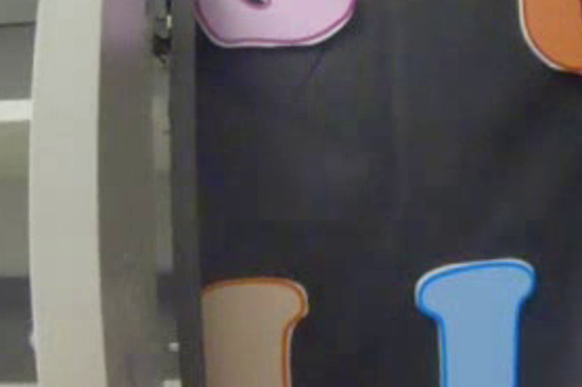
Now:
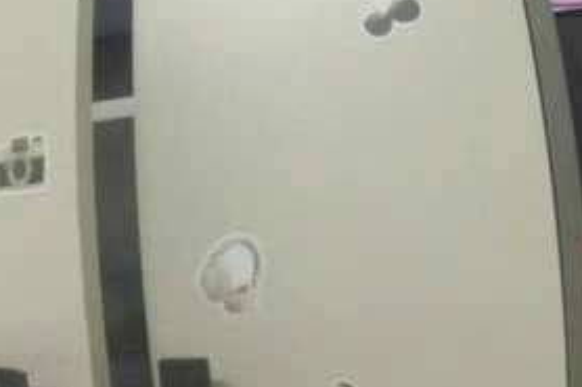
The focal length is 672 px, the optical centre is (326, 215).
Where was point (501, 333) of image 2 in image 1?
hidden
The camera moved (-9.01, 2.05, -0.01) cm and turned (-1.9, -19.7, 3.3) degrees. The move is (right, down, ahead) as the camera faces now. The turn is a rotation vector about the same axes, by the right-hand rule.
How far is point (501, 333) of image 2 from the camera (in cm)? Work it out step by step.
Same point in image 1: hidden, so can't triangulate
Depth by eye ~ 35.7 cm
